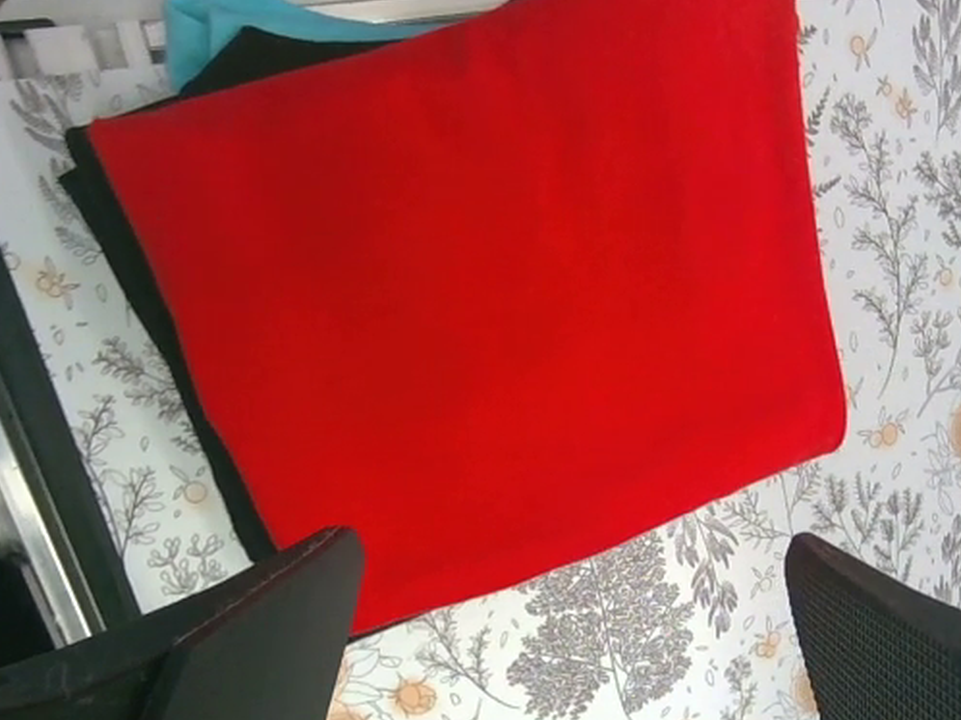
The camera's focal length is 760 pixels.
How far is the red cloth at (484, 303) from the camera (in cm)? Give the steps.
Physical span ≈ 24.9 cm
Edges: (197, 387), (810, 209)
Apparent span = √((810 − 197)² + (387 − 209)²) = 638 px
Depth = focal length × physical span / apparent span = 760 × 24.9 / 638 = 29.7 cm
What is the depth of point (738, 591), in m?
0.426
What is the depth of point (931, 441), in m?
0.449
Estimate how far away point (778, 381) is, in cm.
33.0
